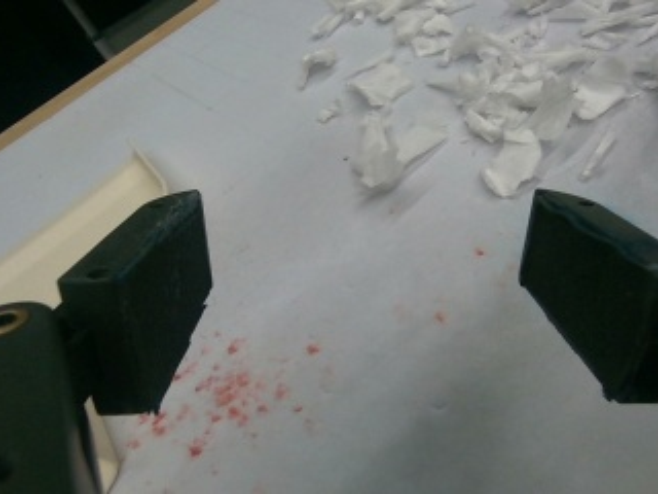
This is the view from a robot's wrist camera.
Please tell me whether the spot at pixel <327, 213> or the spot at pixel <107, 40> is farther from the camera.
The spot at pixel <107, 40>
Which is further off, the spot at pixel <630, 472> or the spot at pixel <486, 266>?
The spot at pixel <486, 266>
Find the depth of the spot at pixel <652, 114>. In inches, please.
Approximately 6.7 inches
whether the spot at pixel <284, 163> is farther from the viewer than the spot at pixel <404, 462>
Reply YES or NO.
YES
